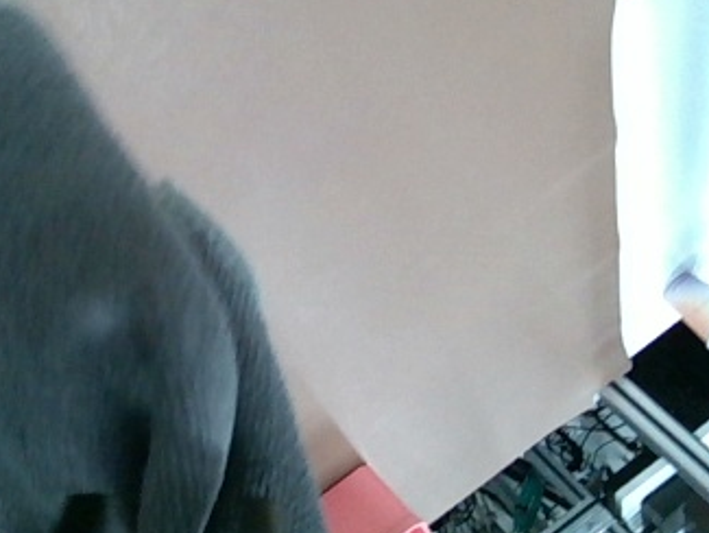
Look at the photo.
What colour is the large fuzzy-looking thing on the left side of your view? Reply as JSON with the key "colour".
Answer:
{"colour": "dark grey"}
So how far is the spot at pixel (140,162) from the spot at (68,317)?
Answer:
Roughly 405mm.
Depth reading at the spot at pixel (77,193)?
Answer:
Roughly 166mm.
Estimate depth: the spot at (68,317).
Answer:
Roughly 164mm.
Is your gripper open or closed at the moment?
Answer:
I can't tell from this view, as my gripper's jaws aren't clearly visible.
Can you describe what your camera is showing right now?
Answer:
A dark grey, fuzzy-looking thing fills the left side in front of a plain beige surface, with a pinkish-red object at the bottom edge, metal rails and cables at the lower right, and a bright white area at the upper right.
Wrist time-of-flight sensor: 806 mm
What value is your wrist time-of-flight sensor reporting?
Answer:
It reads 806 mm.
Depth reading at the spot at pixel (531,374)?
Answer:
Roughly 1085mm.
